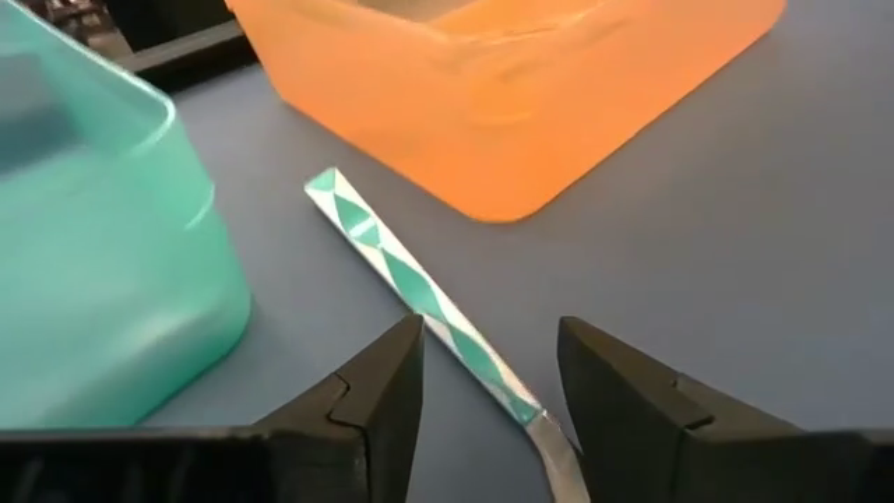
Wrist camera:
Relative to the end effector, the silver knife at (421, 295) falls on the left.
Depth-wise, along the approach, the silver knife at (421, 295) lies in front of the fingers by 2.5 centimetres.
